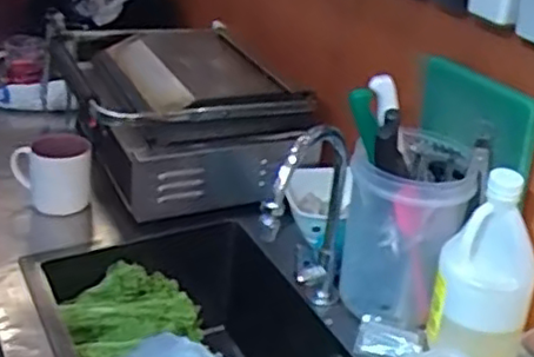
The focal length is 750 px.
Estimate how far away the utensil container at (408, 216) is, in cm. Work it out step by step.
Opposite edges: (408, 128), (408, 327)
Physical size ≈ 26.2 cm
Size in pixels = 327 - 128 = 199 px
Depth = focal length * physical size / size in pixels = 750 * 26.2 / 199 = 98.7 cm
